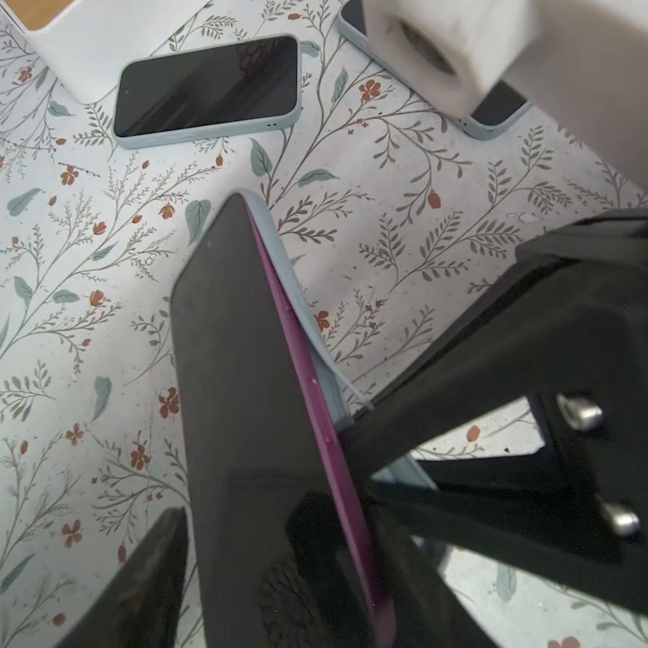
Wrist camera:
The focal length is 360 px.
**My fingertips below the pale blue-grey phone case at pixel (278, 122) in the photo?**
yes

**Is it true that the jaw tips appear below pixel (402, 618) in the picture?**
no

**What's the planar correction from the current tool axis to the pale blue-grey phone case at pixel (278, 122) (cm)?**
0.1 cm left / 8.9 cm up

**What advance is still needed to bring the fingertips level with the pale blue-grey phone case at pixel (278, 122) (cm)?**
roughly 22.8 cm

